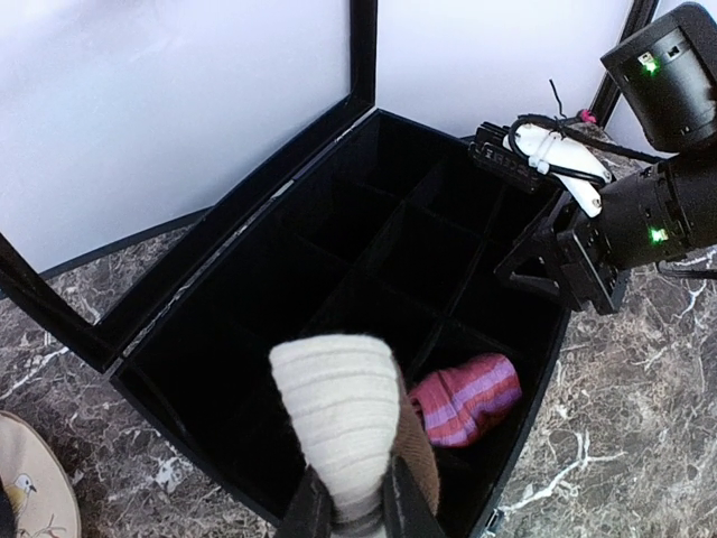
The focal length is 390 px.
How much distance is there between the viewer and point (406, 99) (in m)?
0.41

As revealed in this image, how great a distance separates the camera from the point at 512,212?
0.36m

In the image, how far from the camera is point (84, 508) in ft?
0.73

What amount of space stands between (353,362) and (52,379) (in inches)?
14.13

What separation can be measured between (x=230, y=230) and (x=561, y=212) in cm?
23.2

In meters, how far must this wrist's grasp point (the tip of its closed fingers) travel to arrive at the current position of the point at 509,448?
0.15

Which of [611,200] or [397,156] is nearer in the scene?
[611,200]

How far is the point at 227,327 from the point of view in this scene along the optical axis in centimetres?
26.7

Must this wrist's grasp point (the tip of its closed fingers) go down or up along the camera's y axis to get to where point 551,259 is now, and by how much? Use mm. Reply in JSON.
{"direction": "up", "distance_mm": 59}

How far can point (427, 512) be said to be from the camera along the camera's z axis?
6.2 centimetres

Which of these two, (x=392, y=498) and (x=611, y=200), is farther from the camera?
(x=611, y=200)

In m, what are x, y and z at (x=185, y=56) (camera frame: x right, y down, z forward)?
(-0.141, -0.184, 0.275)

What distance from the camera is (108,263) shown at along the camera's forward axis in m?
0.36

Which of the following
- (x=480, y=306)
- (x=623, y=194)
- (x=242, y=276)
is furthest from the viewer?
(x=480, y=306)

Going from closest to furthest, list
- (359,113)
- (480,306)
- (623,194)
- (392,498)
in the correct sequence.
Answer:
(392,498), (623,194), (480,306), (359,113)

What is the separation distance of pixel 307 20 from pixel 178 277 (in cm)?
24.6

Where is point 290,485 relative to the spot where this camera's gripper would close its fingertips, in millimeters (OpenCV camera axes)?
(-41, 90, 134)

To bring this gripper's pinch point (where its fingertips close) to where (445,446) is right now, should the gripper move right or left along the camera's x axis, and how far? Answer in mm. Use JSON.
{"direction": "right", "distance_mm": 59}

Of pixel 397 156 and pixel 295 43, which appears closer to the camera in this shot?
pixel 295 43

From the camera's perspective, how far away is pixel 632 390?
11.03 inches

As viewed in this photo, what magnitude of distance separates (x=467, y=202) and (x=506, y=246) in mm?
97

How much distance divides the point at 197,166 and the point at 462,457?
0.35 metres

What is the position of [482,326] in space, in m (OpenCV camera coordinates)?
(0.114, 0.048, 0.314)

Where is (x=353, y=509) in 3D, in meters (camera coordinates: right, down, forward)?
(0.001, 0.053, 0.074)

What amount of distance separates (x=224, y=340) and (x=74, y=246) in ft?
0.80

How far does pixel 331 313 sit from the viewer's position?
10.87 inches

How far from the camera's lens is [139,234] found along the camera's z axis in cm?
38.4
